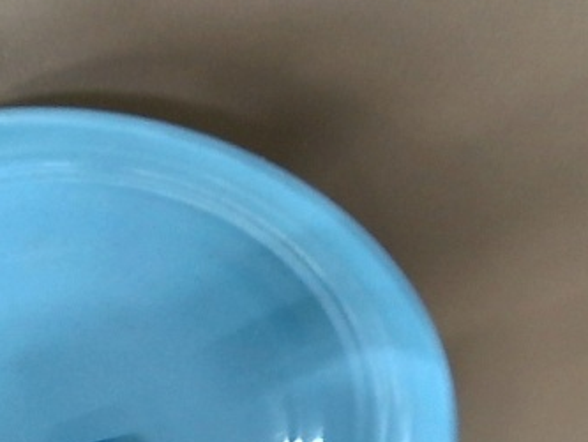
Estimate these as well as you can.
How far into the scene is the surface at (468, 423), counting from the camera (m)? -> 0.21
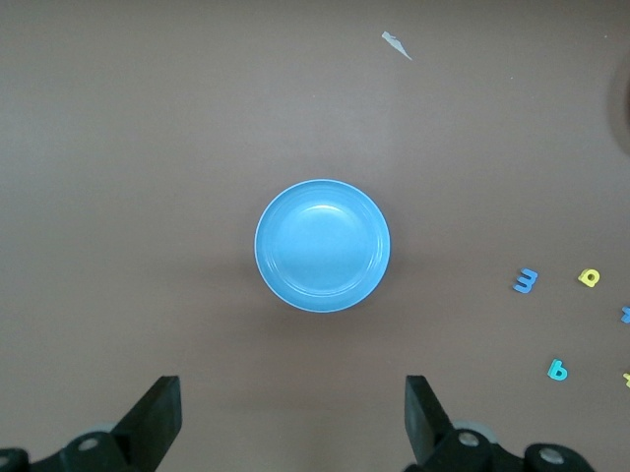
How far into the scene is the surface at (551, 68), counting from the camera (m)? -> 0.54
